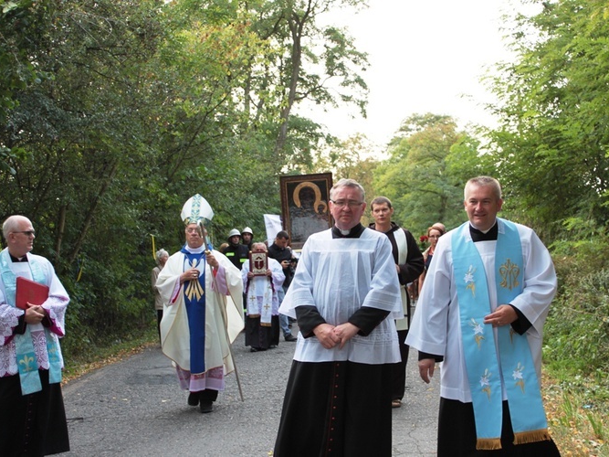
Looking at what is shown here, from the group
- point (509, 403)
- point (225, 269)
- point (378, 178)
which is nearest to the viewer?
point (509, 403)

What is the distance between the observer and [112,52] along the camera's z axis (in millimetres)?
13612

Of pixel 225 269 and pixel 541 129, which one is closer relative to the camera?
pixel 225 269

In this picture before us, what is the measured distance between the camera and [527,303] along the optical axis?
491 cm

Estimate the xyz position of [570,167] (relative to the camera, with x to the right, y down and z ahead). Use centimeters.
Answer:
(516, -118, 1573)

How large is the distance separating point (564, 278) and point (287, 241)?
5.98m

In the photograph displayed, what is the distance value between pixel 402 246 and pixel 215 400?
284 cm

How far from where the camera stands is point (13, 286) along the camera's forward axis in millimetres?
6588

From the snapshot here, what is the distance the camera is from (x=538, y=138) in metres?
16.0

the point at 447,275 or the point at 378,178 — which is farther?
the point at 378,178

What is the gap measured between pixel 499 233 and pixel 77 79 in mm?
9724

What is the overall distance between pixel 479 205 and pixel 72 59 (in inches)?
366

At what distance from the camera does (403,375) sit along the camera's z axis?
8.58 metres

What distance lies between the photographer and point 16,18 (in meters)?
8.73

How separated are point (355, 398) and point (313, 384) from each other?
294mm

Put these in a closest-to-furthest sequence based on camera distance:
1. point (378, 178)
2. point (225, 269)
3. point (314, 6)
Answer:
point (225, 269) → point (314, 6) → point (378, 178)

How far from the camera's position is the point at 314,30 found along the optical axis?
3803 centimetres

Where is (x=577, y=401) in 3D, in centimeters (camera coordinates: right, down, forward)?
(265, 168, 786)

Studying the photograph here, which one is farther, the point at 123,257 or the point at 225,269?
the point at 123,257

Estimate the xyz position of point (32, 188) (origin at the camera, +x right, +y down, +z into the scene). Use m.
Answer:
(-4.63, -0.68, 13.76)

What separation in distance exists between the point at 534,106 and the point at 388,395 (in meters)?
12.3

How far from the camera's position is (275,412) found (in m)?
8.65

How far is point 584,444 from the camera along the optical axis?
627cm
